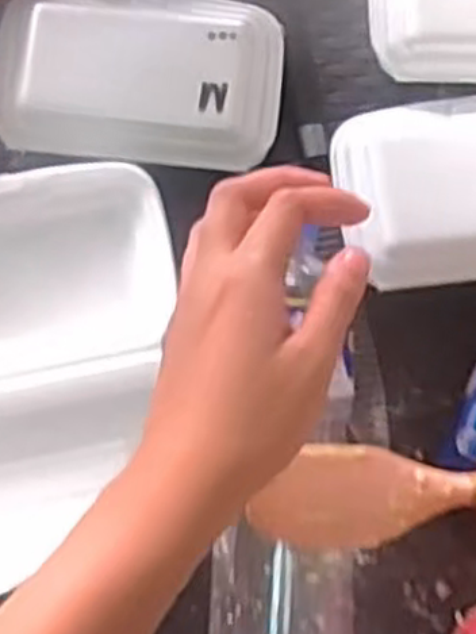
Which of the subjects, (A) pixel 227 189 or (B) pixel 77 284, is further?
(B) pixel 77 284

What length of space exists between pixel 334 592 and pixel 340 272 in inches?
10.43

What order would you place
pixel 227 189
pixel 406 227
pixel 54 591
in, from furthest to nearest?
pixel 406 227 > pixel 227 189 > pixel 54 591

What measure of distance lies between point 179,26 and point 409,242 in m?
0.192

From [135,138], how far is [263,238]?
0.747 feet

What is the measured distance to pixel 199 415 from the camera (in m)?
0.357

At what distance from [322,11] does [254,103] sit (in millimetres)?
94

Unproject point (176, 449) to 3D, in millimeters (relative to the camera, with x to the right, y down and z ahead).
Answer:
(-23, 48, 356)

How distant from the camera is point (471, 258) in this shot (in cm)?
57.5

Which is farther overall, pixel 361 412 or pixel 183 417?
pixel 361 412

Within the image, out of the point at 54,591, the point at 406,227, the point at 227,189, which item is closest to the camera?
the point at 54,591

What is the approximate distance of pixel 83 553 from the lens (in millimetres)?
352

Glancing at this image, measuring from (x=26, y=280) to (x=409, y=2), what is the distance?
0.963 feet

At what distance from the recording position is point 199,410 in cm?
35.8

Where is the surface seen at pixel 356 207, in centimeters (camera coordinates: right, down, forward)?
(4.8, -4.5, 39.1)

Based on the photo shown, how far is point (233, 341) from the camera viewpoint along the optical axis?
360 mm

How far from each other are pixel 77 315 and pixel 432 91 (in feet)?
0.895

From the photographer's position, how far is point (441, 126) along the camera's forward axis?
0.584 m

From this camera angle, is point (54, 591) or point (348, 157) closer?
point (54, 591)

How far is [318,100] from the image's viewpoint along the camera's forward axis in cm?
61.8

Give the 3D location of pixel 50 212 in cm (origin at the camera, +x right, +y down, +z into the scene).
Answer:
(-11.4, -6.3, 57.3)

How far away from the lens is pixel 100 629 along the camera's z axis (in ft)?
1.123

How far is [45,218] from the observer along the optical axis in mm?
572
